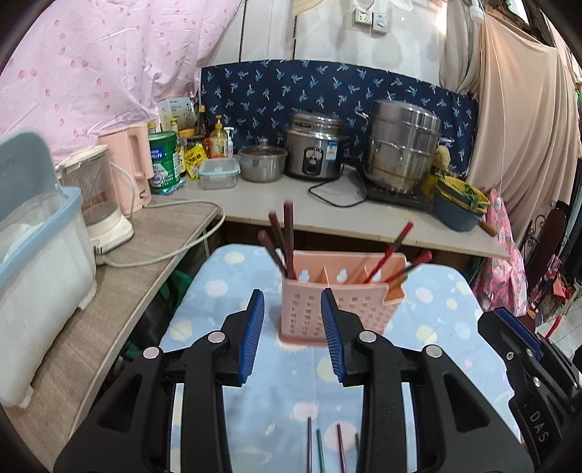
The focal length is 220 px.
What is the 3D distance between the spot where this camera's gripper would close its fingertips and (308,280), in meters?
0.210

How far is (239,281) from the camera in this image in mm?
454

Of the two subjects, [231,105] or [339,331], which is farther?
[231,105]

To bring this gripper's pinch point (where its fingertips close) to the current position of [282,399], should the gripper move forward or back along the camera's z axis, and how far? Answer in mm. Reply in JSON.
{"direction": "forward", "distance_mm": 126}

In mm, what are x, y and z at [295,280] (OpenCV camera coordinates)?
(5, 54, 268)

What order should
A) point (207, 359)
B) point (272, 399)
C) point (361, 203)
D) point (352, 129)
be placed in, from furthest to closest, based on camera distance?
point (352, 129) > point (361, 203) > point (272, 399) > point (207, 359)

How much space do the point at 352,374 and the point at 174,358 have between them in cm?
6.5

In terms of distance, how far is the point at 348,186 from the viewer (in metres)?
0.876

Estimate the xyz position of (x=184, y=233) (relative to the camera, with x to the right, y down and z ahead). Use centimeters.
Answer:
(-24.2, -0.6, 46.6)

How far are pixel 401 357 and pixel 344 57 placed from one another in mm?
1252

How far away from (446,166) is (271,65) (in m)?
0.910

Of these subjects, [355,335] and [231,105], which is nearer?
[355,335]

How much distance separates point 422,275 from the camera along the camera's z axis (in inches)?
19.52

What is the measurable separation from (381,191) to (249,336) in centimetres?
76.3

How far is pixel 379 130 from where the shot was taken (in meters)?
0.671

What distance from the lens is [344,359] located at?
69mm

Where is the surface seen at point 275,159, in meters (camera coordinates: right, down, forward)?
(-0.060, -0.279, 0.777)

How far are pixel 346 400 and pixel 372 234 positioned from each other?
43.2 centimetres

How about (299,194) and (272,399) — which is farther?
(299,194)

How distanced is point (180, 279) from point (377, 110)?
0.882 metres

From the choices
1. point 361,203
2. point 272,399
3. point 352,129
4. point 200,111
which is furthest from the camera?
point 352,129

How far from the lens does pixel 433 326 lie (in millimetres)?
362

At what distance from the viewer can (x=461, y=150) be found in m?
0.807

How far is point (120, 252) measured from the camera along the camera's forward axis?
1.260ft

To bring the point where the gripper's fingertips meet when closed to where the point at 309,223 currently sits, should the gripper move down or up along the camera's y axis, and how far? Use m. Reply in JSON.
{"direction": "up", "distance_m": 0.068}

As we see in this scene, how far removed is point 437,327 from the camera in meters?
0.357

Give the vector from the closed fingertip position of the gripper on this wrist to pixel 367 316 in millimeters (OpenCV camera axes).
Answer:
(113, 84, 174)
